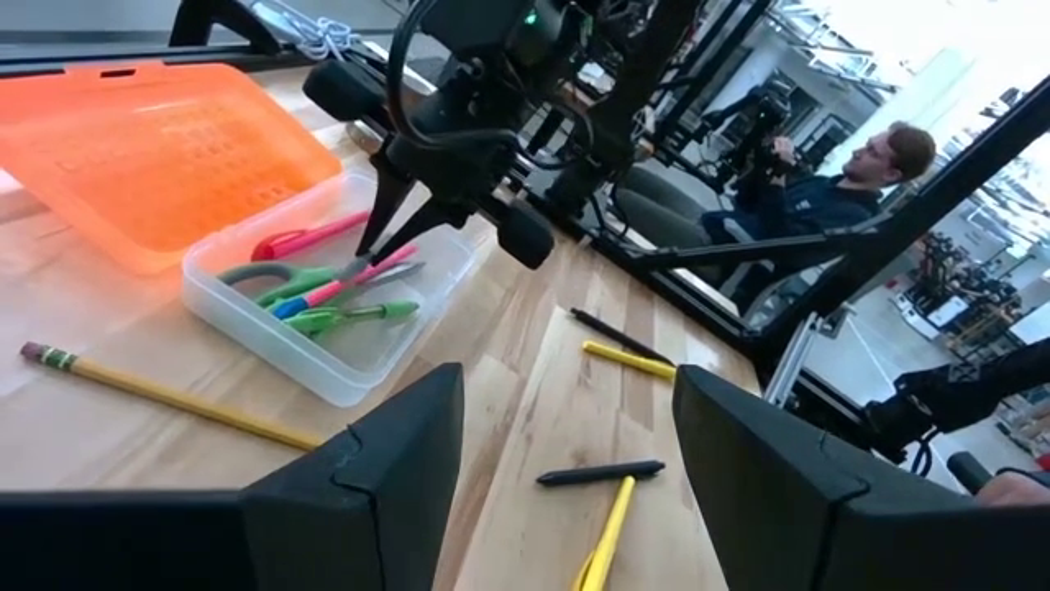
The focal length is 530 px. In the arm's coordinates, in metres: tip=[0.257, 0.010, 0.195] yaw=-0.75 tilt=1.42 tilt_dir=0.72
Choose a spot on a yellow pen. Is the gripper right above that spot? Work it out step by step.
Yellow pen: at (607, 540)
Where the gripper would land: below the image
Offset right in the image: about 0.167 m
Offset up in the image: about 0.142 m
Image right, in the arm's axes = (cos(yaw), sin(yaw)) = (cos(-0.75), sin(-0.75)) = (0.732, -0.682)
Image up, in the arm's axes = (-sin(yaw), cos(yaw)) = (0.682, 0.732)
Move = offset right * image right + offset up * image up = 0.167 * (0.732, -0.682) + 0.142 * (0.682, 0.732) = (0.219, -0.010) m
Goal = tip + move = (0.257, 0.010) + (0.219, -0.010) = (0.476, 0.000) m
Length of the move = sqrt(0.219^2 + (-0.010)^2) = 0.219 m
Lined up (within 0.02 m)? 0.219 >= 0.02, so no
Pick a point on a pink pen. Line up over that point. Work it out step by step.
Pink pen: at (286, 243)
Where the gripper would land: below the image
Offset right in the image: about -0.112 m
Offset up in the image: about 0.265 m
Image right, in the arm's axes = (cos(yaw), sin(yaw)) = (cos(-0.75), sin(-0.75)) = (0.732, -0.682)
Image up, in the arm's axes = (-sin(yaw), cos(yaw)) = (0.682, 0.732)
Move = offset right * image right + offset up * image up = -0.112 * (0.732, -0.682) + 0.265 * (0.682, 0.732) = (0.099, 0.270) m
Goal = tip + move = (0.257, 0.010) + (0.099, 0.270) = (0.356, 0.280) m
Length of the move = sqrt(0.099^2 + 0.270^2) = 0.288 m
Lined up before the move (within 0.02 m)? 0.288 >= 0.02, so no
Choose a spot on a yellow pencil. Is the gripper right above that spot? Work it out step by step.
Yellow pencil: at (41, 353)
Where the gripper would land: below the image
Offset right in the image: about -0.162 m
Offset up in the image: about 0.114 m
Image right, in the arm's axes = (cos(yaw), sin(yaw)) = (cos(-0.75), sin(-0.75)) = (0.732, -0.682)
Image up, in the arm's axes = (-sin(yaw), cos(yaw)) = (0.682, 0.732)
Move = offset right * image right + offset up * image up = -0.162 * (0.732, -0.682) + 0.114 * (0.682, 0.732) = (-0.041, 0.194) m
Goal = tip + move = (0.257, 0.010) + (-0.041, 0.194) = (0.216, 0.204) m
Length of the move = sqrt((-0.041)^2 + 0.194^2) = 0.198 m
Lined up (within 0.02 m)? 0.198 >= 0.02, so no
